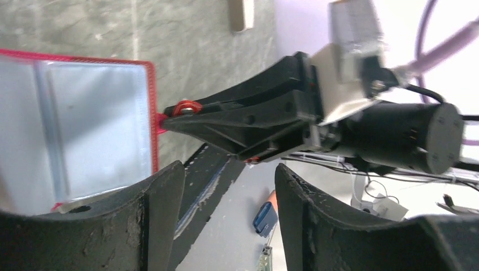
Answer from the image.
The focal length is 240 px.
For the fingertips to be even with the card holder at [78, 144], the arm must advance 0.8 inches.
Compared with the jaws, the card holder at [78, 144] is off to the left.
